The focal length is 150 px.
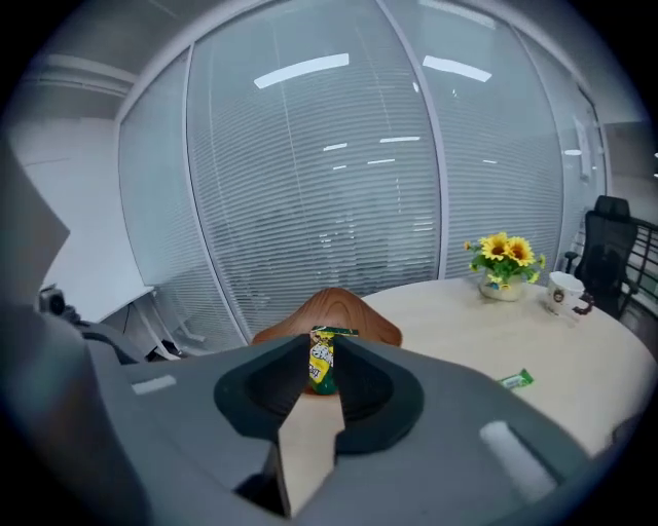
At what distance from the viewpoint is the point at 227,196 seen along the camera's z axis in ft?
1.985

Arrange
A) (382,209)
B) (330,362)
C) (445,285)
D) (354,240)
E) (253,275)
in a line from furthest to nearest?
(253,275) → (354,240) → (382,209) → (445,285) → (330,362)

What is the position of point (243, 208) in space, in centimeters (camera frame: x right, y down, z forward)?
(-37.1, -23.0, 61.5)

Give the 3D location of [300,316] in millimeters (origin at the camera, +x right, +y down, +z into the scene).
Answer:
(-61, 129, 338)

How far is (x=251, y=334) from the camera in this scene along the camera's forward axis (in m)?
0.879

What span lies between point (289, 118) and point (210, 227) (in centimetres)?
62.1

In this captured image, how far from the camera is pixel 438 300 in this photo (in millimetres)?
375

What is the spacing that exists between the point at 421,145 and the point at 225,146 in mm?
806

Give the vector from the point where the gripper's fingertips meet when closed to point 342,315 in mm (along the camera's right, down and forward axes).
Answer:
(41, 74, 235)

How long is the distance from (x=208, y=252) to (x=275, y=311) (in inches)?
18.49

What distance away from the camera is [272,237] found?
25.26 inches

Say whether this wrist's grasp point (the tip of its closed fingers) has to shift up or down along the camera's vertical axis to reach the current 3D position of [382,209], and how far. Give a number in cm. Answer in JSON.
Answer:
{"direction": "up", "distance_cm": 24.4}

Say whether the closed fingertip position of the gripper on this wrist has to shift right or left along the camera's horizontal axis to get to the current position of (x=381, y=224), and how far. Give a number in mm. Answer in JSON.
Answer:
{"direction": "right", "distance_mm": 213}

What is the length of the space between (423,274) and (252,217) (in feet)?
2.551

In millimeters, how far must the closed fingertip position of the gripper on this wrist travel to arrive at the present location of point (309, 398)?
204

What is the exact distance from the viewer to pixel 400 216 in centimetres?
54.4

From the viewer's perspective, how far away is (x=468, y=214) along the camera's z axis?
482mm

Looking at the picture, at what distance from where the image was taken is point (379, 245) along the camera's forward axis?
592mm

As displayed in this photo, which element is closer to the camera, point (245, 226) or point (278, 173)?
point (278, 173)

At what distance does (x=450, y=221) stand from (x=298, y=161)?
2.068 feet

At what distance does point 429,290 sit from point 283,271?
22.86 inches

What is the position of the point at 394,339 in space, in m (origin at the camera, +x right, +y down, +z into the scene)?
(0.103, 0.123, 0.215)

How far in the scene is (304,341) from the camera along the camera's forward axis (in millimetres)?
94

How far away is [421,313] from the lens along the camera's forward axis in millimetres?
348

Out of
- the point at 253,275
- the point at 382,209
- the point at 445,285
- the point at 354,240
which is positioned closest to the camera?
the point at 445,285

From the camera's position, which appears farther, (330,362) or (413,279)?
(413,279)
